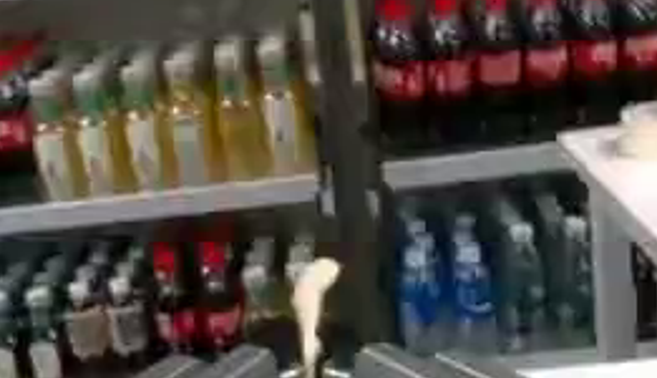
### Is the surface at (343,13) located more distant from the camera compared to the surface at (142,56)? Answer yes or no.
no

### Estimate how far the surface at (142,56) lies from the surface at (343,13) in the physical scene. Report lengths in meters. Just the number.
0.38

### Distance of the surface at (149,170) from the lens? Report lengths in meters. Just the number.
1.27

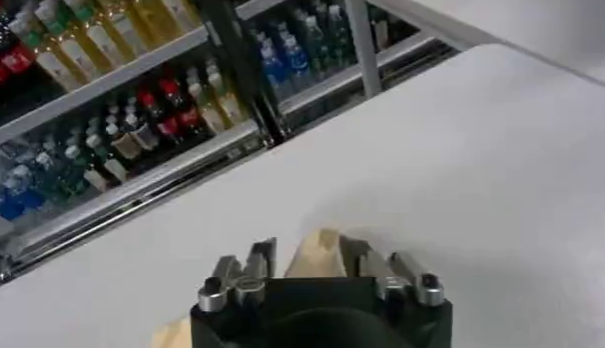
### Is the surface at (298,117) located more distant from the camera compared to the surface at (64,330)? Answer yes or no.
yes

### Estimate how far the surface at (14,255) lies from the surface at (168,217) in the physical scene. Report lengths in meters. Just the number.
1.13

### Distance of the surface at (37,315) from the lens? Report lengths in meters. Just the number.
0.29

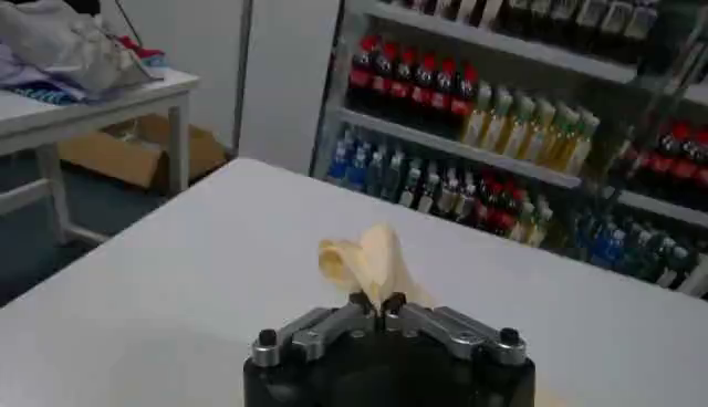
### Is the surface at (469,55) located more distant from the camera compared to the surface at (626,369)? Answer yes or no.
yes

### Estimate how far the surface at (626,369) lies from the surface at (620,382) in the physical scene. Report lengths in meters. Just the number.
0.03

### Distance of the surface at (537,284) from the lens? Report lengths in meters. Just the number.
0.51

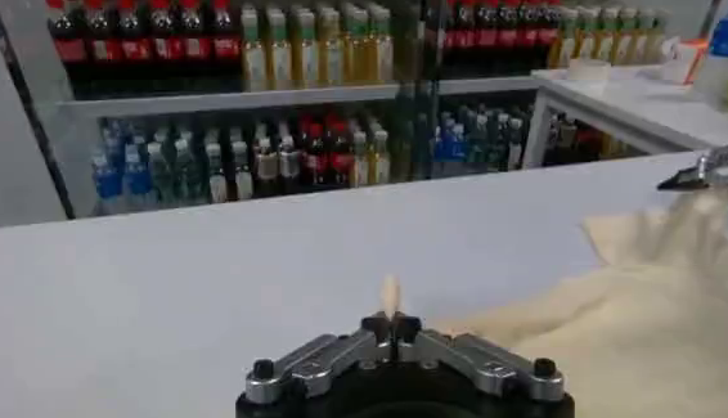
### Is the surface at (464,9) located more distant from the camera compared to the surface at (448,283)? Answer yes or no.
yes

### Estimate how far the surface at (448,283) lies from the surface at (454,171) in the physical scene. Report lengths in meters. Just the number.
1.10

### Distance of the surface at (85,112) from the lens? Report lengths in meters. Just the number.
1.07

